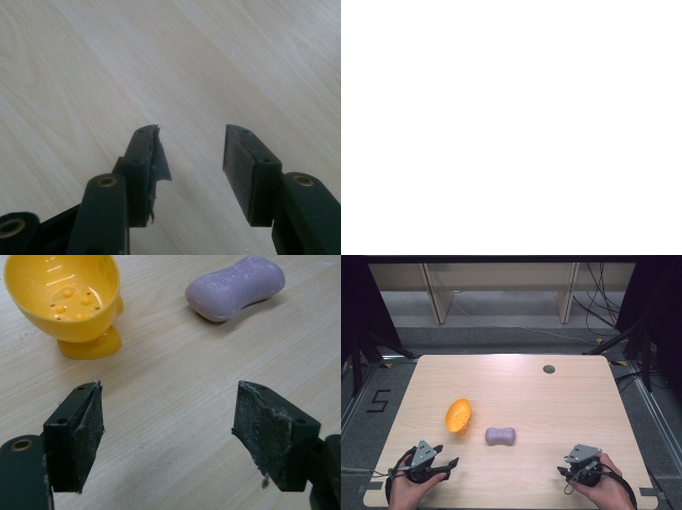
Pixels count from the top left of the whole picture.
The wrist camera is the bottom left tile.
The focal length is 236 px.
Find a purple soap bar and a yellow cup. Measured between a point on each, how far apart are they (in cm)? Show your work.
Purple soap bar: at (235, 287), depth ~ 19.1 cm
Yellow cup: at (64, 296), depth ~ 19.1 cm
Offset in the image plane ~ 14.0 cm
Depth offset = 19.1 - 19.1 = 0.0 cm
Distance = sqrt(offset in the image plane**2 + depth offset**2) = sqrt(14.0**2 + 0.0**2) = 14.0 cm
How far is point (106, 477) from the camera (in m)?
0.133
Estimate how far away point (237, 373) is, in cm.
17.6
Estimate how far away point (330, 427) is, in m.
0.149
